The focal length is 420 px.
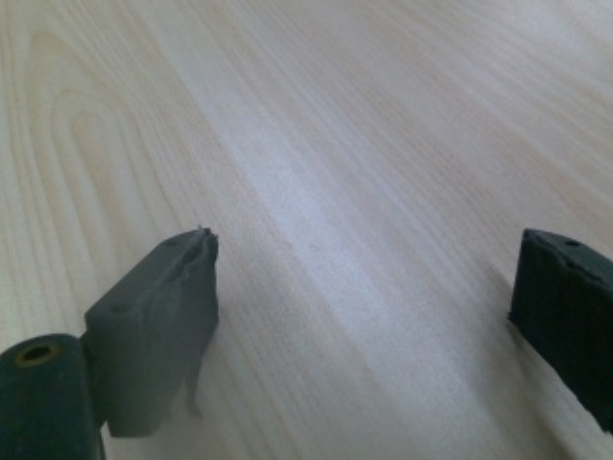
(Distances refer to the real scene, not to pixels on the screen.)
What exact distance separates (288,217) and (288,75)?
59mm

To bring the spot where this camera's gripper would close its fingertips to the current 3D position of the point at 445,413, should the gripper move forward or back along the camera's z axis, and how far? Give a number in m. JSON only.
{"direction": "back", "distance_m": 0.019}

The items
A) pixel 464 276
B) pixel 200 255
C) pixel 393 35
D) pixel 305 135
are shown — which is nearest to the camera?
pixel 200 255

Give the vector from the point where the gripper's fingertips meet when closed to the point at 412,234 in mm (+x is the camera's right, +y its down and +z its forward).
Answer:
(15, -5, 3)

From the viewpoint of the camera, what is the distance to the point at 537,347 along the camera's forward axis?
86 millimetres

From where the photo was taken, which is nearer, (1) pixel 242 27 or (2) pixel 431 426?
(2) pixel 431 426

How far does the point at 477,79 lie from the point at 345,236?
0.08 m

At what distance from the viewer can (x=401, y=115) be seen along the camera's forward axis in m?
0.14

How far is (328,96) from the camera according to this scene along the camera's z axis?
5.63 inches

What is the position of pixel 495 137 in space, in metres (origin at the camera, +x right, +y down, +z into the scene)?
(0.061, -0.030, 0.130)

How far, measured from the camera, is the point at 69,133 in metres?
0.14

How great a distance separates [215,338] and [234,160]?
0.06 metres

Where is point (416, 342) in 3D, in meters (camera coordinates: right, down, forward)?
(0.027, 0.027, 0.101)

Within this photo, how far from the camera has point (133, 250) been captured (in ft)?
0.39

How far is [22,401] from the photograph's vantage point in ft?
0.17

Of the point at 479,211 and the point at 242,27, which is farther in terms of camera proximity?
the point at 242,27

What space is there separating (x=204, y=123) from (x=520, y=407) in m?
0.12

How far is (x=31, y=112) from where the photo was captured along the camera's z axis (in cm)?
14.6

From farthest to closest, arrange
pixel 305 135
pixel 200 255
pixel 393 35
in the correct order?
pixel 393 35 → pixel 305 135 → pixel 200 255

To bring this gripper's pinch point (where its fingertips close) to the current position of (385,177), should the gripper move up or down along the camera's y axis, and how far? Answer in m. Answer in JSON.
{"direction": "up", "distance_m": 0.022}

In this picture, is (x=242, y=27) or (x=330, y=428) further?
(x=242, y=27)

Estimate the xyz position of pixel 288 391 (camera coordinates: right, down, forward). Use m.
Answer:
(-0.004, 0.038, 0.097)

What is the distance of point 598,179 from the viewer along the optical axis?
4.74 inches

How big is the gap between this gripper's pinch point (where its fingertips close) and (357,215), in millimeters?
13

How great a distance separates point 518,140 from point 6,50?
188mm

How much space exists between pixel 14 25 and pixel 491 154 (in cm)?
18.8

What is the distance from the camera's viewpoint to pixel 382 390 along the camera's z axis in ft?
0.31
